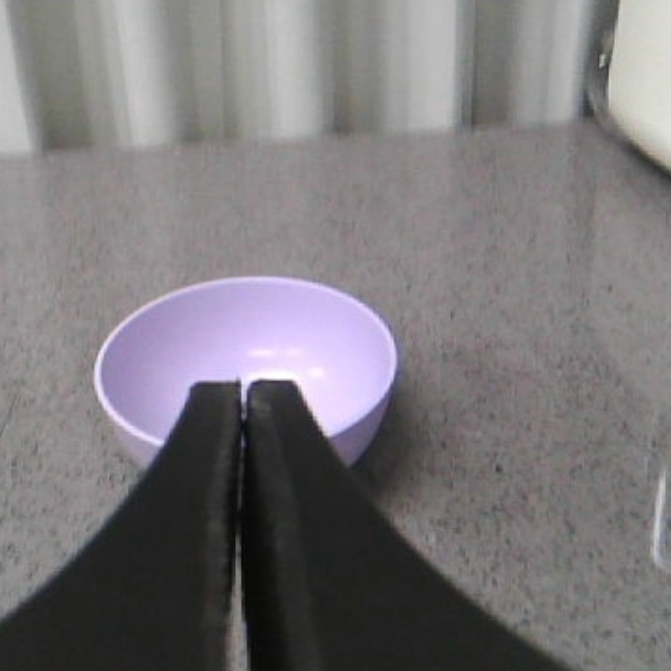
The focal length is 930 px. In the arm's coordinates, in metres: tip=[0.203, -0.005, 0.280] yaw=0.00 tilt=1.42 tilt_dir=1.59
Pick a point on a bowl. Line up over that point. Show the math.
Bowl: pixel (240, 328)
Where the gripper would land: below the image
Offset right in the image ≈ -0.016 m
Offset up in the image ≈ 0.290 m
Image right, in the arm's axes = (cos(yaw), sin(yaw)) = (cos(0.00), sin(0.00)) = (1.000, 0.000)
Image up, in the arm's axes = (-sin(yaw), cos(yaw)) = (0.000, 1.000)
Move = offset right × image right + offset up × image up = -0.016 × (1.000, 0.000) + 0.290 × (0.000, 1.000) = (-0.016, 0.290) m
New position = tip + move = (0.203, -0.005) + (-0.016, 0.290) = (0.187, 0.285) m
Length of the move = √((-0.016)² + 0.290²) = 0.290 m
Lined up already (within 0.02 m)? 0.290 ≥ 0.02, so no
